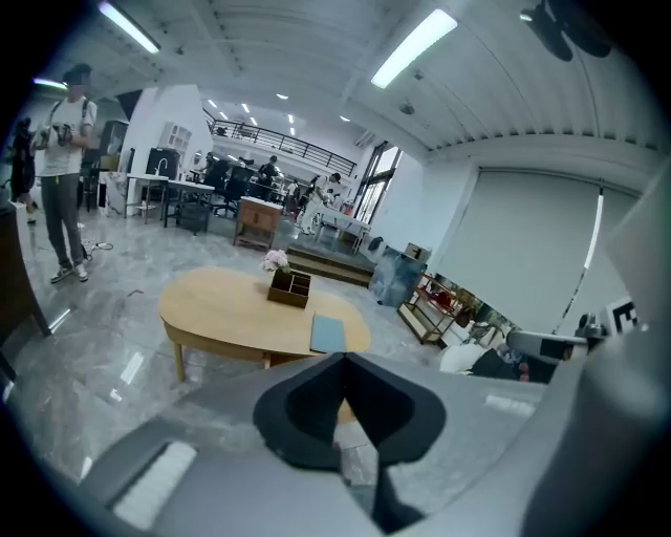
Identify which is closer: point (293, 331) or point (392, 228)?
point (293, 331)

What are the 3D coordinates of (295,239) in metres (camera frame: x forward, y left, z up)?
(2.934, 0.844, 0.636)

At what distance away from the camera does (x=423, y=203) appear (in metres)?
2.46

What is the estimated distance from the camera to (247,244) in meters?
2.46

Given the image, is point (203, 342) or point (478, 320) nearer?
point (203, 342)

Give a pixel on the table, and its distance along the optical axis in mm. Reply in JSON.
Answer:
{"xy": [236, 314], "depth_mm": 560}

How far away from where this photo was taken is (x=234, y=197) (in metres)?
2.76

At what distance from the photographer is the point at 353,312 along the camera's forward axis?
91.8cm

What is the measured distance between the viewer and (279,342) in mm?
529

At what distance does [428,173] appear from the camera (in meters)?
2.41

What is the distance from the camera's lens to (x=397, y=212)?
121.19 inches

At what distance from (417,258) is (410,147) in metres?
2.07

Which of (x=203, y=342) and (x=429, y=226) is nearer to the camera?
(x=203, y=342)

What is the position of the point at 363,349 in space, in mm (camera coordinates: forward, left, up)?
(652, -105, -338)

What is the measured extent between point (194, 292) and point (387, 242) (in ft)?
10.52

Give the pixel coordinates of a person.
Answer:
(63, 157)

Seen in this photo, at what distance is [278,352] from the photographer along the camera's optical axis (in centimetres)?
49.6

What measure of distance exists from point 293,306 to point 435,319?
185.2 cm

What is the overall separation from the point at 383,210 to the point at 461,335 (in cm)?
312.2
